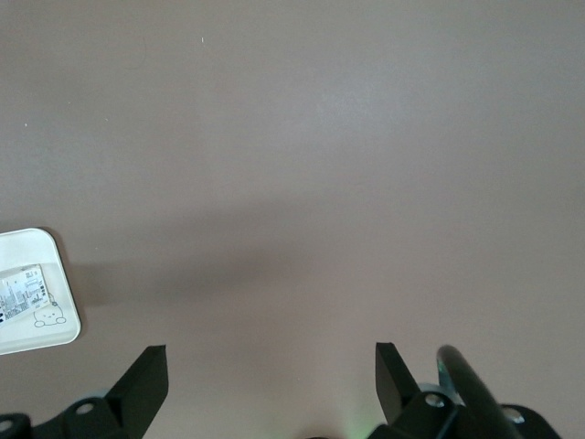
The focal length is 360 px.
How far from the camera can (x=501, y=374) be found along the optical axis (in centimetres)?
66.6

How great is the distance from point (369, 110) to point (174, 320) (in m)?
0.507

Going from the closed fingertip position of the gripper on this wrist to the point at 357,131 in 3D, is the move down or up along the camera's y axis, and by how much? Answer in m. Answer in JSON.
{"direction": "up", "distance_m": 0.207}

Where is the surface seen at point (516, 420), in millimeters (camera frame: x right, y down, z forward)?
(59, 53, 93)

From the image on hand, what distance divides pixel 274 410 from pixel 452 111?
0.633 m

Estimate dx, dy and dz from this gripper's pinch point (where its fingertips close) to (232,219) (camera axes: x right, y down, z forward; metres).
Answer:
(-0.097, -0.061, 0.449)

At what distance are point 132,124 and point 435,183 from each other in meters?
0.516

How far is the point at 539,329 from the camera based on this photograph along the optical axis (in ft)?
2.124

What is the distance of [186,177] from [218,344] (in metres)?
0.312

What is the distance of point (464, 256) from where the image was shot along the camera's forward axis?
621 millimetres

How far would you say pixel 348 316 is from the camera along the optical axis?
645 millimetres

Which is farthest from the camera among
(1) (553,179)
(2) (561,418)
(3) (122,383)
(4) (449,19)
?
(2) (561,418)

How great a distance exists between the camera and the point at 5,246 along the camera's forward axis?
0.618 metres

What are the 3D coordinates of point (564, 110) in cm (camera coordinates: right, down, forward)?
(44.0, -18.1, 57.2)

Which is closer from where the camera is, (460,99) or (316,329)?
(460,99)

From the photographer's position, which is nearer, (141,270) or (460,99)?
(460,99)

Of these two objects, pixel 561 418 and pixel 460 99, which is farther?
pixel 561 418

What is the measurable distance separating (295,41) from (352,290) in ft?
1.404

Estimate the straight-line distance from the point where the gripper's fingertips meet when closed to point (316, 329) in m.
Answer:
0.510

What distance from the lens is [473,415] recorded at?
0.099m

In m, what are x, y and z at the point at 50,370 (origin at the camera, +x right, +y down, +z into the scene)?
(-0.469, 0.288, 0.672)

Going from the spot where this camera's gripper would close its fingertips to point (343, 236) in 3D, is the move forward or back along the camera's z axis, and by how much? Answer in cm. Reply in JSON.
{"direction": "forward", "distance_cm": 45.3}

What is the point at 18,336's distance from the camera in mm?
651

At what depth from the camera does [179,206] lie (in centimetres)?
60.9

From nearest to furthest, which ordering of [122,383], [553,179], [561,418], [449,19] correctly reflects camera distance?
[122,383] → [449,19] → [553,179] → [561,418]

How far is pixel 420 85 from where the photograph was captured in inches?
22.32

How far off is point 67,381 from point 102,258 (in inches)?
10.53
